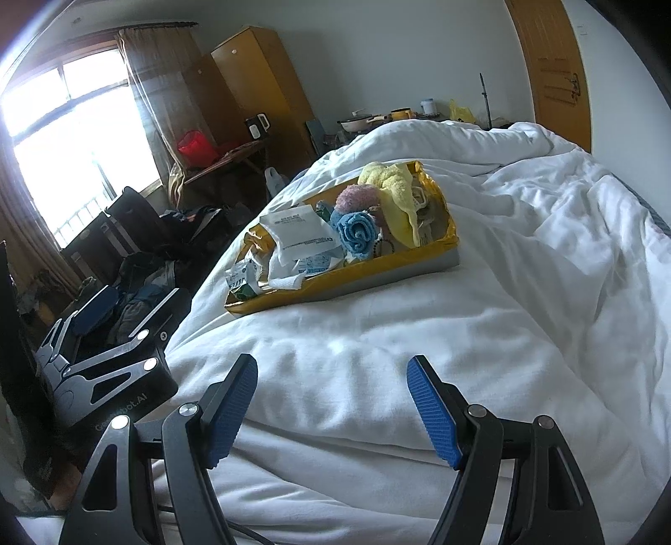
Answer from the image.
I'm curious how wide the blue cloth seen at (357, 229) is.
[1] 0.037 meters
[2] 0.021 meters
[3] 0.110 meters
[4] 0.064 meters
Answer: 1
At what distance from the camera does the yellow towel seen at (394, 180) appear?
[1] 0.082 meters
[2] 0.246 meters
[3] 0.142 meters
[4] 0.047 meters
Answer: 2
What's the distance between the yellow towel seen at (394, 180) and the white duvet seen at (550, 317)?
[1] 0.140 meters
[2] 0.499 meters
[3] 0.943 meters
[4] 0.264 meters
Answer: 4
